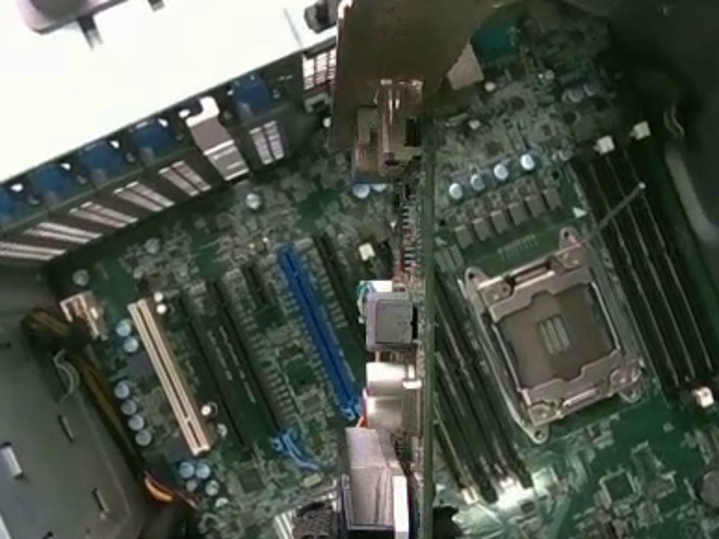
what is distance of point column 706, row 476 to the camera
A rough figure will do. Tell me briefly. Estimated at 40 centimeters.
what is distance of point column 248, row 218 to the camera
A rough figure will do. Tell me briefly. It's 39 centimeters away.
What's the depth of point column 701, row 482 in this frame? A rough figure will do. Tell me briefly. Around 40 centimeters.
What distance is point column 526, row 157 from the camera at? A rough figure will do. Tell me briefly. Around 40 centimeters.
